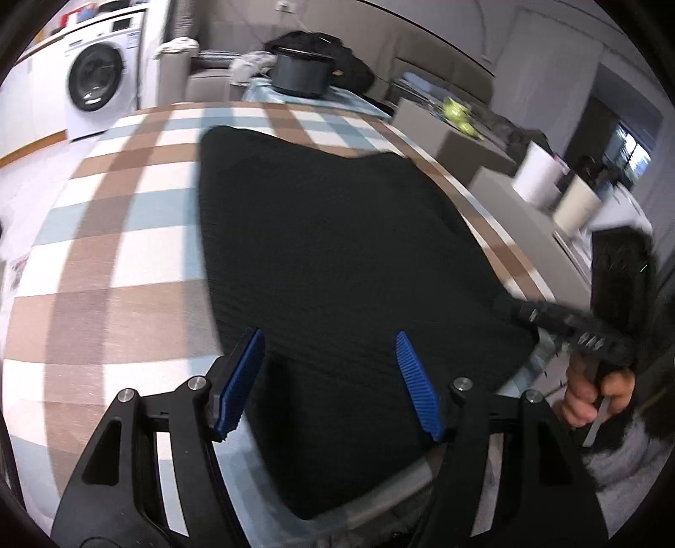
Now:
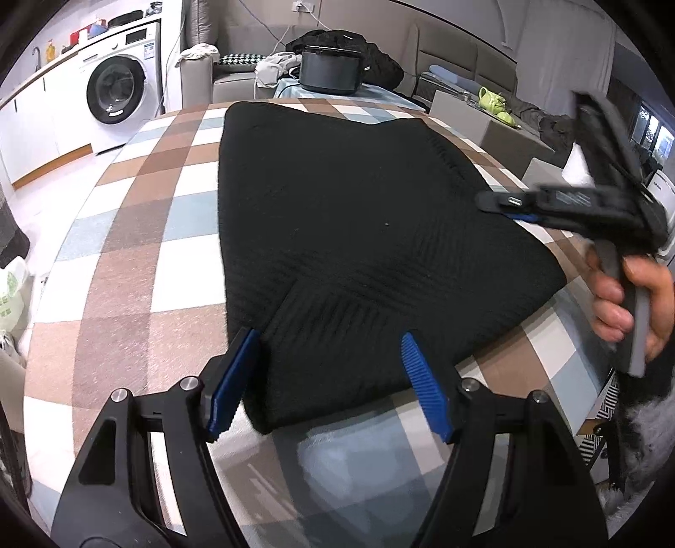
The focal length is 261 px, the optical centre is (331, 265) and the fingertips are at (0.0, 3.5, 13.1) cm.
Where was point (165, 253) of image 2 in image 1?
[132, 240]
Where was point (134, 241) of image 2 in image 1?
[104, 229]
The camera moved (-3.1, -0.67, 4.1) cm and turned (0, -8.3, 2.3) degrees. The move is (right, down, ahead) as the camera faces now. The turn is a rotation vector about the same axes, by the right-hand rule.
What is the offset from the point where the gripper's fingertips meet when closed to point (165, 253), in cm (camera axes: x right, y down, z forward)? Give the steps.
In image 1: (132, 240)
Lens distortion: too large to triangulate
Depth by eye ≈ 16.4 cm
Right of the camera ≈ -12.2 cm
Down from the camera ≈ -0.9 cm
From the fingertips = (right, down, depth) - fingertips = (-12.2, -0.9, 16.4) - (0.0, 3.5, 13.1) = (-12.2, -4.4, 3.3) cm
Between the fingers? no
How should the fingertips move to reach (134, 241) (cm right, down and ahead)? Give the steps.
In image 1: (104, 229)
Lens distortion: too large to triangulate
Depth by eye ≈ 16.7 cm
Right of the camera ≈ -16.0 cm
Down from the camera ≈ -2.0 cm
From the fingertips = (right, down, depth) - fingertips = (-16.0, -2.0, 16.7) - (0.0, 3.5, 13.1) = (-16.0, -5.5, 3.6) cm
Between the fingers? no
